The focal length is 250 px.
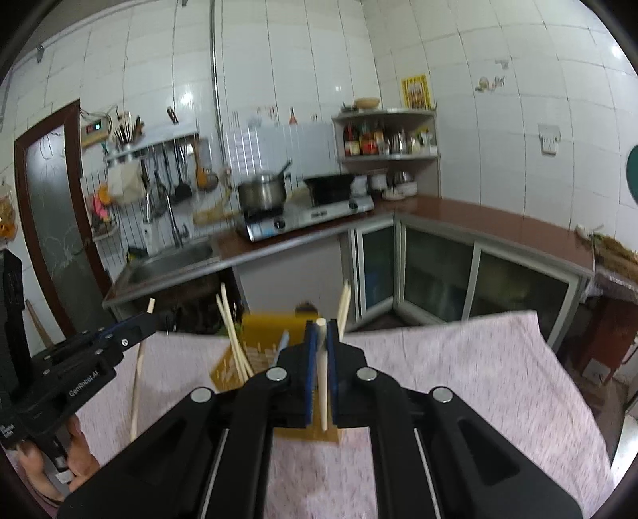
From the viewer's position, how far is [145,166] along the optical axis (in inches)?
41.85

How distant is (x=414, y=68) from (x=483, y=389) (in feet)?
6.553

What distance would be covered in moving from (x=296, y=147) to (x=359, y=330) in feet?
4.190

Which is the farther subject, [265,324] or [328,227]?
[328,227]

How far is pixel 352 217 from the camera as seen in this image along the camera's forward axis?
1268 mm

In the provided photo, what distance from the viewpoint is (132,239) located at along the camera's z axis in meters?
1.163

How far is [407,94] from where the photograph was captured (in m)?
1.491

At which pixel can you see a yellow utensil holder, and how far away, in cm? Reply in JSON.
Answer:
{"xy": [267, 343], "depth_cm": 30.9}

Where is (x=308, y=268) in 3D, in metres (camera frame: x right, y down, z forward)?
(-0.057, 0.031, 1.237)

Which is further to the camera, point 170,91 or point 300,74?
point 300,74

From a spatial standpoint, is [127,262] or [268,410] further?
[127,262]

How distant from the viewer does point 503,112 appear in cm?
94.1

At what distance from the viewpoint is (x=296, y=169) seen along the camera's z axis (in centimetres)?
158.1

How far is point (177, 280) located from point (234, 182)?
0.782 meters

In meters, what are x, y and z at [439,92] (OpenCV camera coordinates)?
(0.833, -1.180, 1.255)

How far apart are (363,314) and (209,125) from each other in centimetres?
149.7

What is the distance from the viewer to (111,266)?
1.121m

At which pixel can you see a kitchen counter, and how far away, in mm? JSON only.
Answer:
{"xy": [459, 216], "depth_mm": 1151}

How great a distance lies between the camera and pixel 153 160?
1076 millimetres
